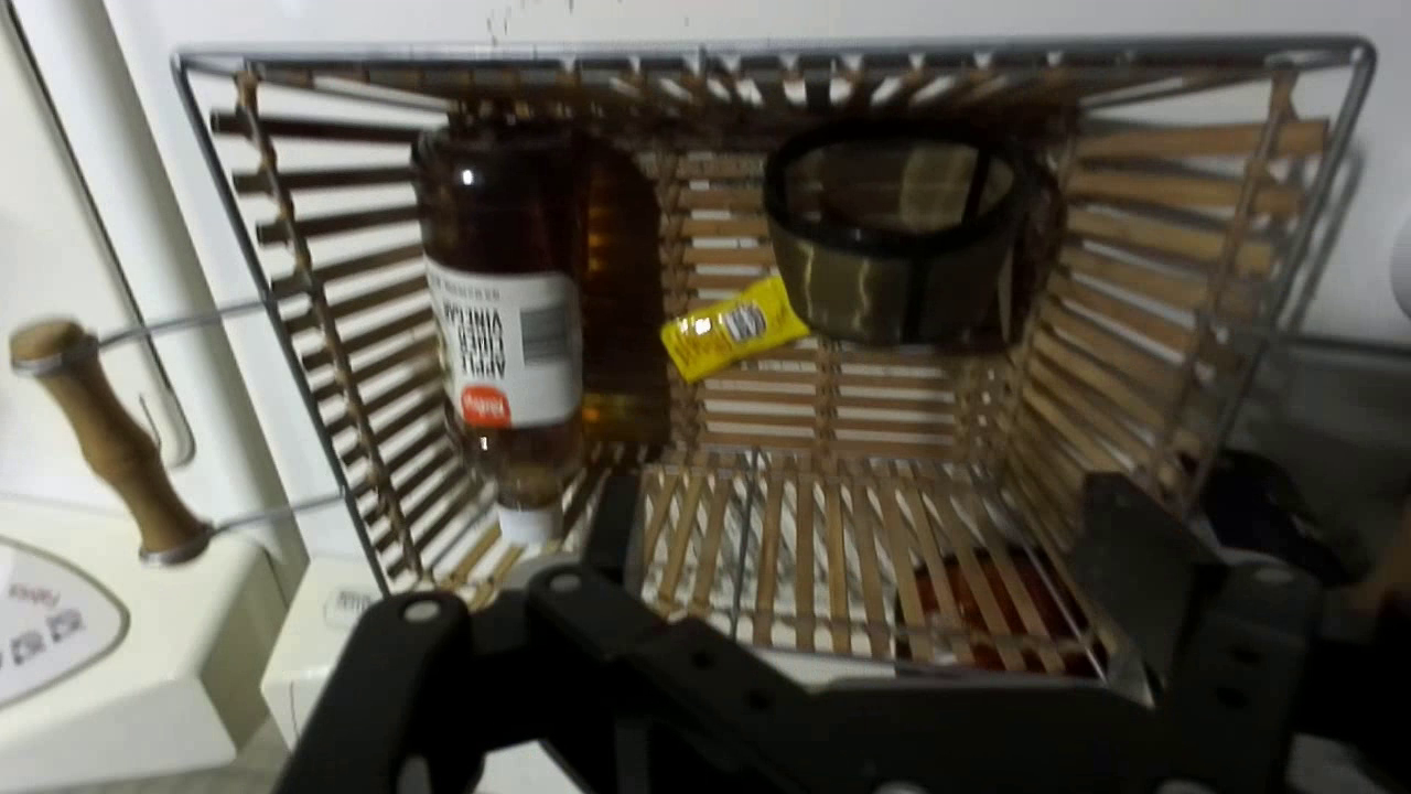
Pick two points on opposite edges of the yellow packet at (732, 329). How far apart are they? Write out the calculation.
Actual span ≈ 3.2 cm
Opposite edges: (719, 302), (746, 359)
Span in pixels = √((746 - 719)² + (359 - 302)²) = 63 px
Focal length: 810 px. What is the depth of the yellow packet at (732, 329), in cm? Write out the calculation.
Distance from the camera = focal length × actual span / span in pixels = 810 × 3.2 / 63 = 41.1 cm
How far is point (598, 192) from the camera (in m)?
0.375
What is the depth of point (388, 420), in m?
0.385
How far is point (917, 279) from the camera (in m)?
0.276
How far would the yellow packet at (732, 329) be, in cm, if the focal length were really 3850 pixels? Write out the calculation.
Distance from the camera = focal length × actual span / span in pixels = 3850 × 3.2 / 63 = 195.6 cm
